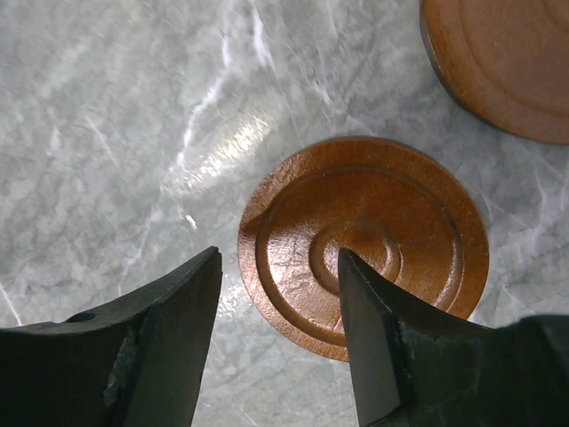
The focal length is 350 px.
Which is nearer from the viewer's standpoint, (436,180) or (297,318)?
(436,180)

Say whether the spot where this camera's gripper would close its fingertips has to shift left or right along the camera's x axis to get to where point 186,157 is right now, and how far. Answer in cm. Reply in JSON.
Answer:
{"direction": "left", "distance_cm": 4.5}

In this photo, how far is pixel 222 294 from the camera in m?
0.191

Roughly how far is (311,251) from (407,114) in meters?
0.073

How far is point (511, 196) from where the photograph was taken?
0.470ft

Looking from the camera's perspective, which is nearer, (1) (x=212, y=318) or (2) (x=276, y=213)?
(1) (x=212, y=318)

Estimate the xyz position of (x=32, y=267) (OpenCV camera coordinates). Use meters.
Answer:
(-0.162, 0.035, 0.217)

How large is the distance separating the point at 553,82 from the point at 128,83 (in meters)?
0.174

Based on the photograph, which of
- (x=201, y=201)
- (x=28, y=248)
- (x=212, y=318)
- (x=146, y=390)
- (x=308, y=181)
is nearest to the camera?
(x=146, y=390)

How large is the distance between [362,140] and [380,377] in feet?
0.305

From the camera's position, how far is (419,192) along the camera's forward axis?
14.3 cm

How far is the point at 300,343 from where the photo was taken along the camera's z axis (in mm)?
180

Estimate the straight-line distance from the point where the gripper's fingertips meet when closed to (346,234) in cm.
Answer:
3.3

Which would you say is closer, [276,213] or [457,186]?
[457,186]

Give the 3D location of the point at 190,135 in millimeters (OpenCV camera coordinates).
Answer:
(-47, -36, 165)

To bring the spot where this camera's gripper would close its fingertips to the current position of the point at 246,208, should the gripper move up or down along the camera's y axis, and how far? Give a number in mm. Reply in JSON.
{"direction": "up", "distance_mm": 20}

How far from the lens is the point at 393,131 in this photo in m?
0.145

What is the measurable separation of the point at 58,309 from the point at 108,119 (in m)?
0.135

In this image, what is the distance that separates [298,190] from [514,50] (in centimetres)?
9.5

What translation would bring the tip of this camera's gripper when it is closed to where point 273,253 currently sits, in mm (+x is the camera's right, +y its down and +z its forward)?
(-3, 2, 19)

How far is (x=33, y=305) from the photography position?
0.229 m

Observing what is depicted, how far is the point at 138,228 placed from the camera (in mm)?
190

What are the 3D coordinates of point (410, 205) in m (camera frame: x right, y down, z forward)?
(0.050, -0.003, 0.146)

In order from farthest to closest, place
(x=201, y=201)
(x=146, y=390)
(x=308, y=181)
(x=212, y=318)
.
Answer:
(x=201, y=201) → (x=308, y=181) → (x=212, y=318) → (x=146, y=390)

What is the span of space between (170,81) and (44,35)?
0.067m

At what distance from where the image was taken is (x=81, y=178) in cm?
18.7

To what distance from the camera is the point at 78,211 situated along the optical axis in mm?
195
